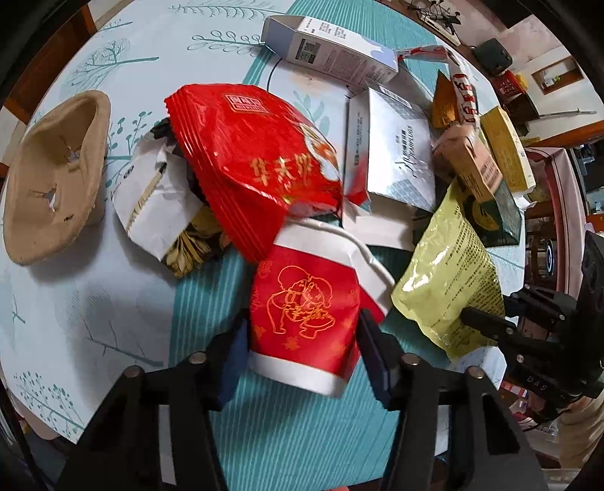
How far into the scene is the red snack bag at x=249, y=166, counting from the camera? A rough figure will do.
8 cm.

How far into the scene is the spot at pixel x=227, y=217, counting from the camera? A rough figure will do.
8 cm.

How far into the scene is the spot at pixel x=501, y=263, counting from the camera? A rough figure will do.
19 cm.

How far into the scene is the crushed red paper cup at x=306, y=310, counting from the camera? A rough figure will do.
10 cm.

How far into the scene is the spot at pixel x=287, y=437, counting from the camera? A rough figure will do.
12 cm.

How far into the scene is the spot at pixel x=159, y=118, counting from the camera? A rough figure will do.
11 cm.

